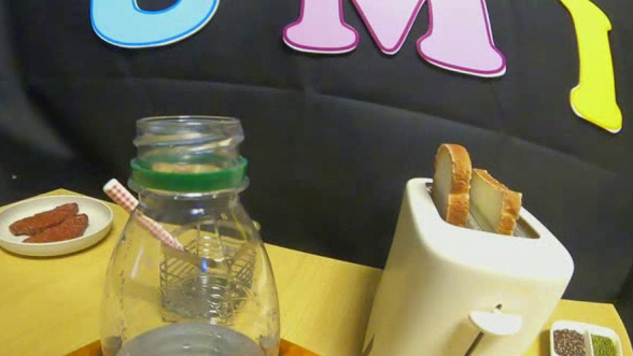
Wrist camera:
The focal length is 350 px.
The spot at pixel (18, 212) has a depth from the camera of 43.5 cm.
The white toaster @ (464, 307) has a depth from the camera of 17.8 cm.
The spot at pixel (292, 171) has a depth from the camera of 55.2 cm.
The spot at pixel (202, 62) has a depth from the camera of 53.5 cm.
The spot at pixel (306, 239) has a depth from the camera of 57.2 cm.
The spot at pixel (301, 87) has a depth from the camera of 52.0 cm.
